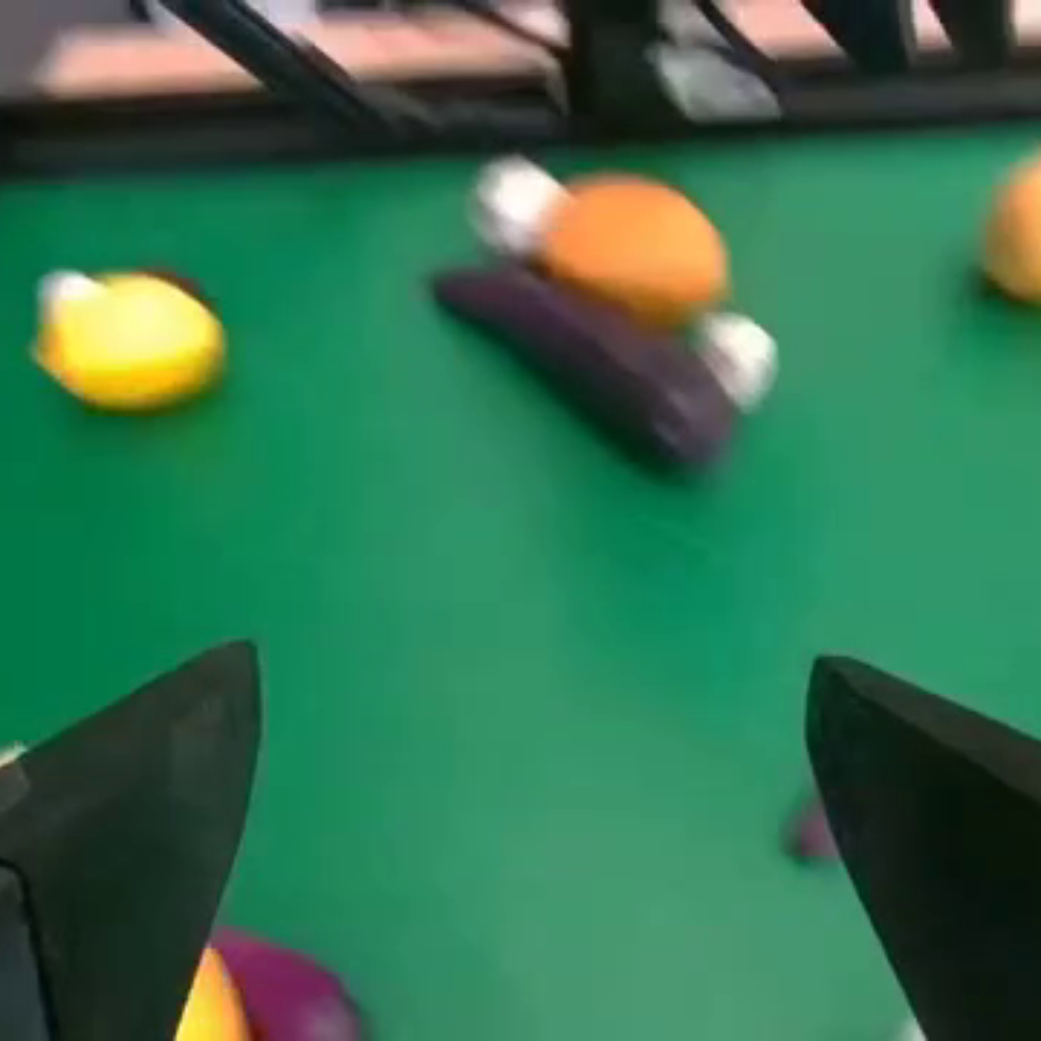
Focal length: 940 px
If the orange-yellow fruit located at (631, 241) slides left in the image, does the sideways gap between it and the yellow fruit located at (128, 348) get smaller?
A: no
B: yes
B
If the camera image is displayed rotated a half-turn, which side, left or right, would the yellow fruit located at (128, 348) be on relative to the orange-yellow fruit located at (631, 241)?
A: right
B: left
A
